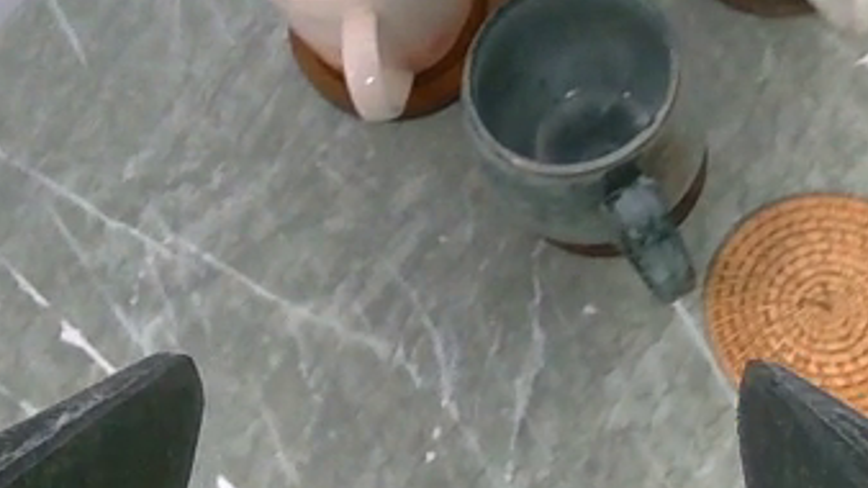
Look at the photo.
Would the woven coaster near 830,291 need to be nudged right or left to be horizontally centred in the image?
Left
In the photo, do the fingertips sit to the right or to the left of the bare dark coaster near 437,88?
Right
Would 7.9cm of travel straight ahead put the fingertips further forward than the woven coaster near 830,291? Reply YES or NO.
NO
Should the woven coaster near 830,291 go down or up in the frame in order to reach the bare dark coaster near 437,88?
Up
